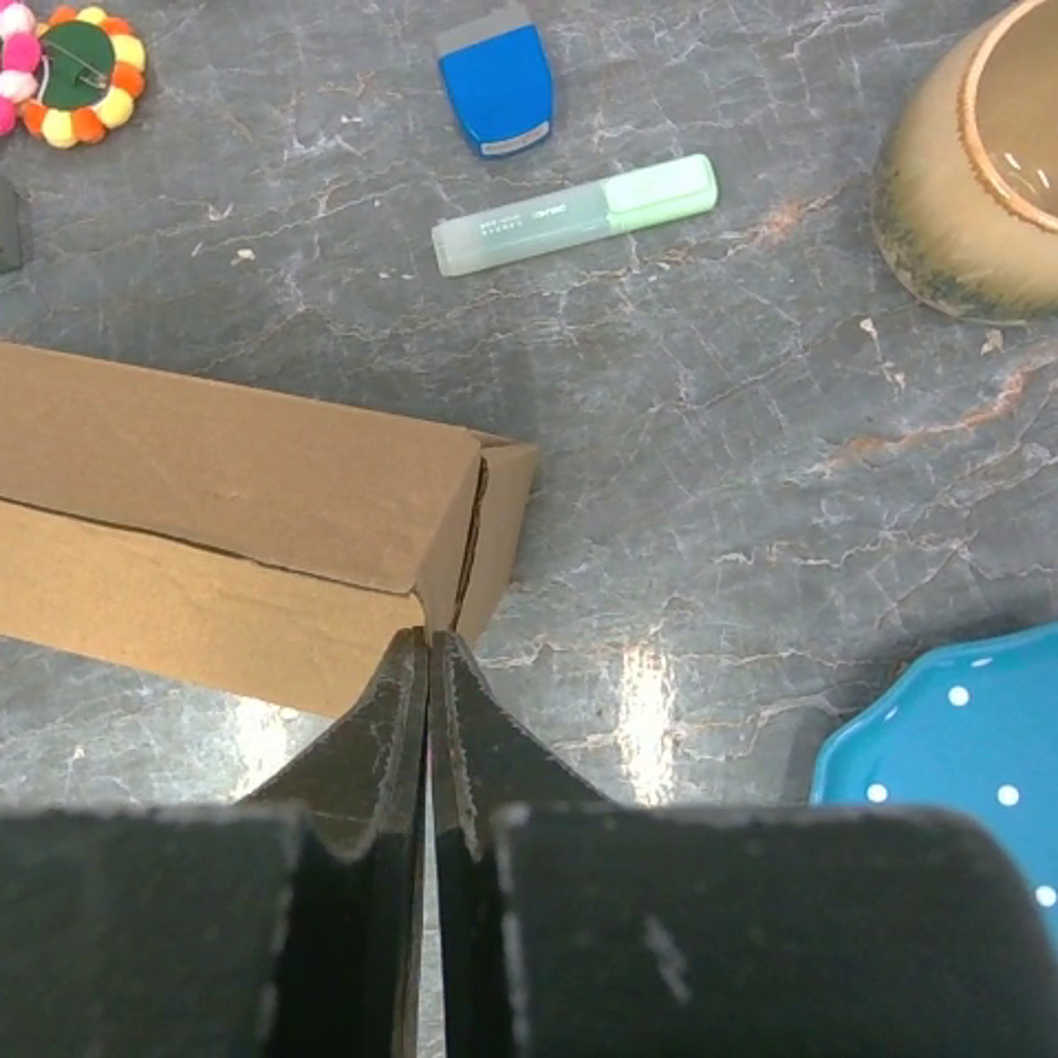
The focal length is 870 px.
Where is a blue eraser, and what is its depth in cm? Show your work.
Position in the image: (494, 84)
Opposite edges: (451, 102), (549, 64)
Apparent size = √((549 - 451)² + (102 - 64)²) = 105 px
Actual size ≈ 4.3 cm
Depth = focal length · actual size / apparent size = 870 · 4.3 / 105 = 35.6 cm
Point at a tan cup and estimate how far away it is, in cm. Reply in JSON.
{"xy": [1041, 153], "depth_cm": 32.6}
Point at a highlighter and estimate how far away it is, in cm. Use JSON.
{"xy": [574, 214], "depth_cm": 35.3}
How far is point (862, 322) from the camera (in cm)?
34.8
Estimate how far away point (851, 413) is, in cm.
34.6
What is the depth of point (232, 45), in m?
0.394
